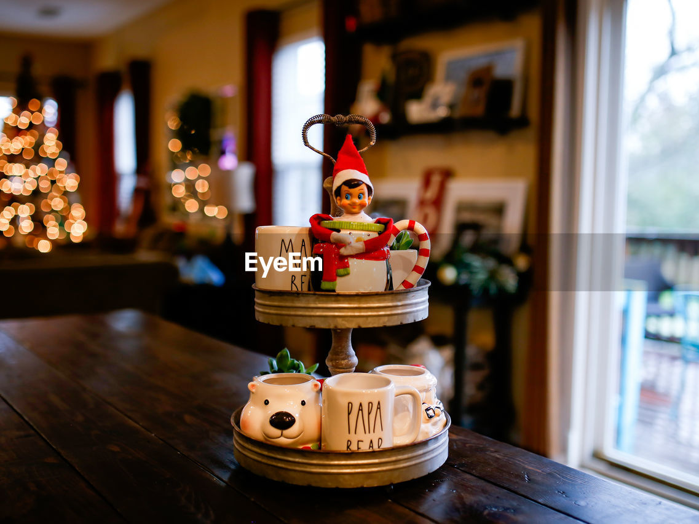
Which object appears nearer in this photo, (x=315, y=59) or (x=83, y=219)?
(x=315, y=59)

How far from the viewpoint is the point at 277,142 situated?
4.88 m

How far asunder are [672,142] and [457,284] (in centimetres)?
105

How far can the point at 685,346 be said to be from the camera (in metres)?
2.83

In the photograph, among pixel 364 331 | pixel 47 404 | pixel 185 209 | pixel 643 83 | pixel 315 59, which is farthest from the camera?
pixel 185 209

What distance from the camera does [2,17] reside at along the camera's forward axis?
7.26 m

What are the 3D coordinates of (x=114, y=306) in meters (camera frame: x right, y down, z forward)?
(-1.36, 0.26, 3.60)

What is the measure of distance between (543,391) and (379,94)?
1.82 m

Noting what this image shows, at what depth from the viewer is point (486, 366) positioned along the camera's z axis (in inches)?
118

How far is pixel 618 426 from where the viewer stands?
2843mm

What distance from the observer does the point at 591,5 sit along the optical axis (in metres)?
2.59

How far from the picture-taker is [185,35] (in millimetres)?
6022

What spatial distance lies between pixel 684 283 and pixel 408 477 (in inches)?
95.1

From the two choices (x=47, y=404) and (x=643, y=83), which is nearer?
(x=47, y=404)

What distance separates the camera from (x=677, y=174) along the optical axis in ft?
8.44

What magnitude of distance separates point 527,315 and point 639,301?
1.61 feet

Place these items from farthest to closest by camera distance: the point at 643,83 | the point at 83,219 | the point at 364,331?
1. the point at 83,219
2. the point at 364,331
3. the point at 643,83

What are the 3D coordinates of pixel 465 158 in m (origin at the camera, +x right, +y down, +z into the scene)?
(0.59, -0.54, 3.21)

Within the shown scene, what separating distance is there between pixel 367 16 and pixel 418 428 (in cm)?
307

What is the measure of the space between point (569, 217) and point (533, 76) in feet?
2.34

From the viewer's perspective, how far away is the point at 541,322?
2.67 m

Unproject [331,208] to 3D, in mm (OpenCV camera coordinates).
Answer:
(-29, -84, 976)

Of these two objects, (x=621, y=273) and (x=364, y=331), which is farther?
(x=364, y=331)
